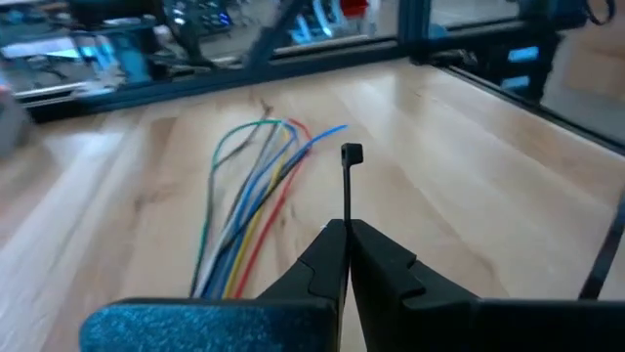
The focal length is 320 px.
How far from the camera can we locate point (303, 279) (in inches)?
2.52

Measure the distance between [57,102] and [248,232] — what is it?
355 millimetres

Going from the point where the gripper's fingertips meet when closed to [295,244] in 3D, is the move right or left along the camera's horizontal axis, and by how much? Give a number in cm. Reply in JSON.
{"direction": "left", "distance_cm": 2.1}

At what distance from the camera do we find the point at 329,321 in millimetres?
35

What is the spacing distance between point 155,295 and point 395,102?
10.72 inches

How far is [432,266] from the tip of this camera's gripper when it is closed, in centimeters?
6.9

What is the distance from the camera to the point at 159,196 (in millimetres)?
229

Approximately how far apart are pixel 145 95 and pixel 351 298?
14.90 inches

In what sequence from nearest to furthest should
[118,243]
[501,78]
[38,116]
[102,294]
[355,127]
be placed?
[102,294] → [118,243] → [355,127] → [38,116] → [501,78]

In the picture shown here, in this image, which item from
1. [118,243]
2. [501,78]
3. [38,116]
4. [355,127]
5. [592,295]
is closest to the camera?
[592,295]

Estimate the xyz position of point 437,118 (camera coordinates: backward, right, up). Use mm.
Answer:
(-285, 110, 54)

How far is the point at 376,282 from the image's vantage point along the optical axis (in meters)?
0.071

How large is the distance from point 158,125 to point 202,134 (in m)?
0.068

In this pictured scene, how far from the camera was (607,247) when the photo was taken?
15.2 centimetres

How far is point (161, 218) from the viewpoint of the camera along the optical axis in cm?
20.7

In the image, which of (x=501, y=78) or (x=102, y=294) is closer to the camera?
(x=102, y=294)

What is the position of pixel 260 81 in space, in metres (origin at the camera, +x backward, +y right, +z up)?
(-0.421, -0.072, 0.129)

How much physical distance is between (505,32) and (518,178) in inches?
13.80

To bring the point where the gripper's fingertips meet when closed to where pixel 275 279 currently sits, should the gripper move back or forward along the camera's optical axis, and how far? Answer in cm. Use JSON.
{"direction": "forward", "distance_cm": 4.8}

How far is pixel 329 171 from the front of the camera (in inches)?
9.18

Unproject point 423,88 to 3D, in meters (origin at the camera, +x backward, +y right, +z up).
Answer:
(-0.349, 0.120, 0.100)

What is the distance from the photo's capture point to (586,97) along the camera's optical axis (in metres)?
2.112

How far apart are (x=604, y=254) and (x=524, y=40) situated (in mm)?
424

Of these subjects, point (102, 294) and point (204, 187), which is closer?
point (102, 294)

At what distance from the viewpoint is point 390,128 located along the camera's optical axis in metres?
0.278

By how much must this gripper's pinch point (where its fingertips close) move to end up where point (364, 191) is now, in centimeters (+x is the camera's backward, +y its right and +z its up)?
(-9.9, 2.3, 1.1)
